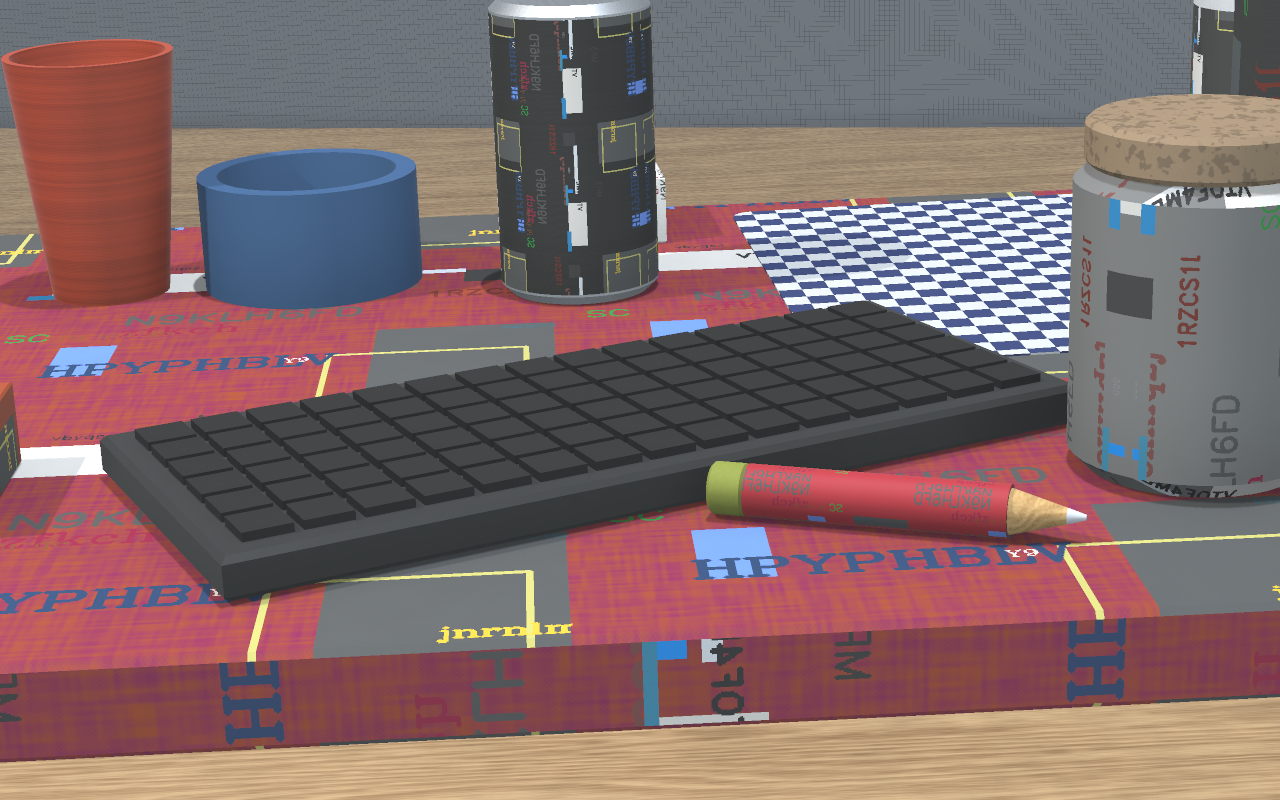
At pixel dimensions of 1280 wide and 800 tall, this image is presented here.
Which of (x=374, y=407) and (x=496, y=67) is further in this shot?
(x=496, y=67)

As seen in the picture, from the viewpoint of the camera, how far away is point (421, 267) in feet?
3.344

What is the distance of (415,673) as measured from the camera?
64.6 cm

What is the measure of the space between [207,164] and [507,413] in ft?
12.016

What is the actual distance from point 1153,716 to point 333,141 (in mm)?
2784

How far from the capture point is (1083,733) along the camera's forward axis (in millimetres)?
2001

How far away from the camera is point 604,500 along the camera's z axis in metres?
0.724

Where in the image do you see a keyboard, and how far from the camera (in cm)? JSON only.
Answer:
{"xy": [560, 441], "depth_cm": 75.2}

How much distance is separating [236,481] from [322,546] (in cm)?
5.4

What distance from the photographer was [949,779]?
192.9cm

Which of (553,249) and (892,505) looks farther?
(553,249)

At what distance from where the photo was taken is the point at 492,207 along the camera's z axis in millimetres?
3934

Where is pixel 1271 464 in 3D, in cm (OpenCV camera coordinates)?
(19.4, 2.0, 72.7)

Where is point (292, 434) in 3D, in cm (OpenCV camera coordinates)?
(-11.2, 1.1, 76.5)

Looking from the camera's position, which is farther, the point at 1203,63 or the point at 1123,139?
the point at 1203,63

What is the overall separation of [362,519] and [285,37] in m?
4.003

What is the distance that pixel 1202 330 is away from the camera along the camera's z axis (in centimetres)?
71.2

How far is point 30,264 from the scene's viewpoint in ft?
3.490
